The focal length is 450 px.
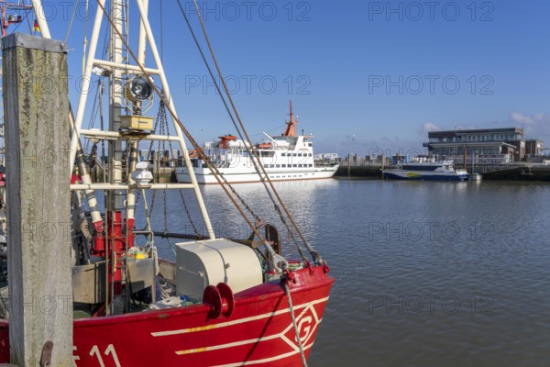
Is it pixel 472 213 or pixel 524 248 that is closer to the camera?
pixel 524 248

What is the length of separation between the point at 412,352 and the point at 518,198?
42030mm

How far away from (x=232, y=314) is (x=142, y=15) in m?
5.94

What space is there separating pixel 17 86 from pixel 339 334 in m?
9.17

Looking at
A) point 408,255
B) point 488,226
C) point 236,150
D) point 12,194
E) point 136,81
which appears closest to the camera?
point 12,194

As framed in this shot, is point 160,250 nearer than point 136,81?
No

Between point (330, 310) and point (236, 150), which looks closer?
point (330, 310)

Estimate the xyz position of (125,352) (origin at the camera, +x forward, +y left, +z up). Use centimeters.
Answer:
(690, 228, -257)

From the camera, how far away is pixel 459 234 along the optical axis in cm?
2512

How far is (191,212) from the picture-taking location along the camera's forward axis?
37750mm

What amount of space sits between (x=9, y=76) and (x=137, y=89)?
11.5ft

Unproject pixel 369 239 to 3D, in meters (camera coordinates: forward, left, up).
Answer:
(23.48, -4.91, -2.87)

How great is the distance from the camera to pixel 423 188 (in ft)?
215

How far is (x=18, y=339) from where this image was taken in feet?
17.9

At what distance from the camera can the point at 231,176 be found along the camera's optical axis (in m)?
76.1

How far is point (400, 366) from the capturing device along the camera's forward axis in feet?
32.0

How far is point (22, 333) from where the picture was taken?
17.7ft

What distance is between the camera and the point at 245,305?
6902 millimetres

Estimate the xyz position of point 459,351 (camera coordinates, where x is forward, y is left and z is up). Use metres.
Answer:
(10.37, -4.22, -3.84)

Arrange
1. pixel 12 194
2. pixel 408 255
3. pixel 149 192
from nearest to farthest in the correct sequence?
pixel 12 194
pixel 408 255
pixel 149 192

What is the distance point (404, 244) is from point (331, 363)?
13081 mm

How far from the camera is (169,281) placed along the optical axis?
34.0 ft

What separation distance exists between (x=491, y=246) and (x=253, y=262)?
17.4m
